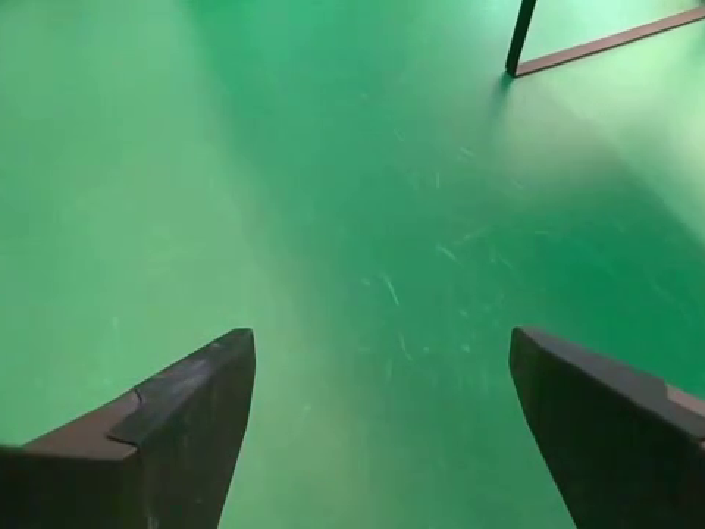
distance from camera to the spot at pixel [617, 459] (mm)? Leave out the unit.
72
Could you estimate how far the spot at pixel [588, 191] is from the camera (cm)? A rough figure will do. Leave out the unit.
29
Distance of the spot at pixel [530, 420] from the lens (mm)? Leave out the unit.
98
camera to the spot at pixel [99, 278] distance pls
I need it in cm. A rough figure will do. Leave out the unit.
26
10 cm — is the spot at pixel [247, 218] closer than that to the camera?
no
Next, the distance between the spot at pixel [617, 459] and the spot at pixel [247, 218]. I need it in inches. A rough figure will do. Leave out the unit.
10
